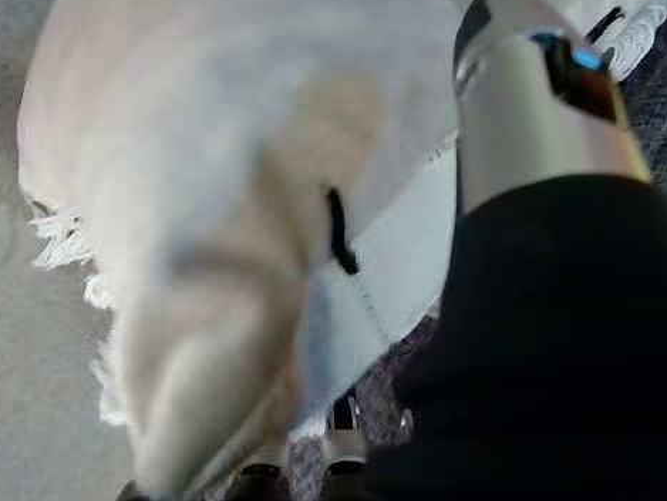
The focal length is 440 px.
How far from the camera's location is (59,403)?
1.259 ft

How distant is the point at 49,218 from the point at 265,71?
32.9 cm

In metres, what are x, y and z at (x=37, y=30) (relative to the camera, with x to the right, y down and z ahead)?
(-0.231, -0.172, 0.337)

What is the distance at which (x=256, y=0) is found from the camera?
11.0 centimetres

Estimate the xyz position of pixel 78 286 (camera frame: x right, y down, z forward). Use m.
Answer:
(-0.228, 0.033, 0.379)

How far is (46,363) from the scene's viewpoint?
374 mm

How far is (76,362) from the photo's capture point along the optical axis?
1.274 feet

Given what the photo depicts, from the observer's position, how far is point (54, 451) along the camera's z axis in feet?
1.271

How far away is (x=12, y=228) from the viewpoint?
346mm

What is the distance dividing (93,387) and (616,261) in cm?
45.5

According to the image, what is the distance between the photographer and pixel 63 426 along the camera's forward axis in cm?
38.9

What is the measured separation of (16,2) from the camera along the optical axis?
32.8cm

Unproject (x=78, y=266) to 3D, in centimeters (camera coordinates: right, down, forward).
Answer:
(-22.5, 1.4, 37.5)

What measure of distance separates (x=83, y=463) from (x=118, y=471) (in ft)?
0.125

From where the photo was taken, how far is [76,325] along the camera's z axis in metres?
0.384
